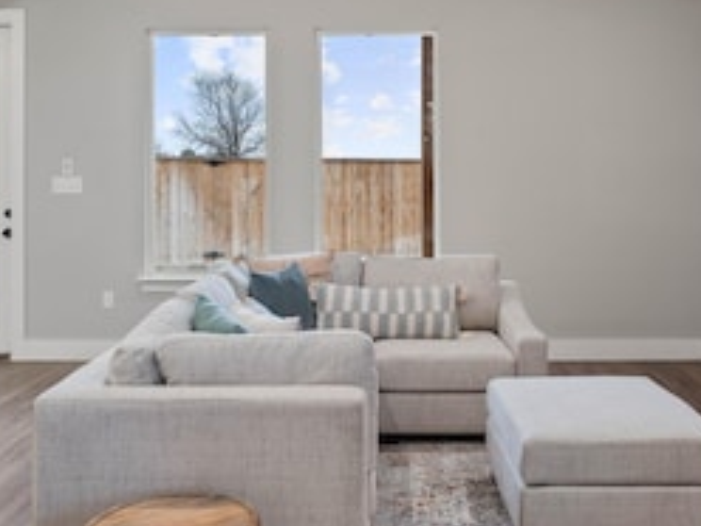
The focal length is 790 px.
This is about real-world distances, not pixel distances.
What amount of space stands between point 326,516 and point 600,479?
3.27ft

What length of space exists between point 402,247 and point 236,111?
5.05 feet

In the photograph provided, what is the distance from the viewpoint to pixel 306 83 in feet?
18.0

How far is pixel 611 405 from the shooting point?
2.95m

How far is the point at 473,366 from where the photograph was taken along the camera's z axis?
154 inches

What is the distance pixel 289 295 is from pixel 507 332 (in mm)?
1141

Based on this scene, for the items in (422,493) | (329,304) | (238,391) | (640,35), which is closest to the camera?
(238,391)

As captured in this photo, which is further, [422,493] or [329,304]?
[329,304]

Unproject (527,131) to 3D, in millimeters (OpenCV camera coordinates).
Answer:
(1251, -940, 5483)

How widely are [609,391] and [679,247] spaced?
279 centimetres

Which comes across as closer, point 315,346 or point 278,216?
point 315,346

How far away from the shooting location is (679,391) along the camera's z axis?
477cm

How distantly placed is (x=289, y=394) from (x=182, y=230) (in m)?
3.66

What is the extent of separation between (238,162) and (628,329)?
2995 millimetres

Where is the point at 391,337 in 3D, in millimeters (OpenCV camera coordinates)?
(225, 378, 4261)

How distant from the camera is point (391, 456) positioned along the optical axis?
12.5ft

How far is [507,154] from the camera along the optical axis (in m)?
5.51

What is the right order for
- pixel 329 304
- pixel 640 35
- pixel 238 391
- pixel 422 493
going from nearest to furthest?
1. pixel 238 391
2. pixel 422 493
3. pixel 329 304
4. pixel 640 35

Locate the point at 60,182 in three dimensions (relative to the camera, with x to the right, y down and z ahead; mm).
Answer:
(-2022, -588, 5611)

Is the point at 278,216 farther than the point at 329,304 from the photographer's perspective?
Yes

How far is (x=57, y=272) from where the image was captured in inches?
223

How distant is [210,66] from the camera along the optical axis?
18.3ft

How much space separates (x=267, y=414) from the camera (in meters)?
2.23
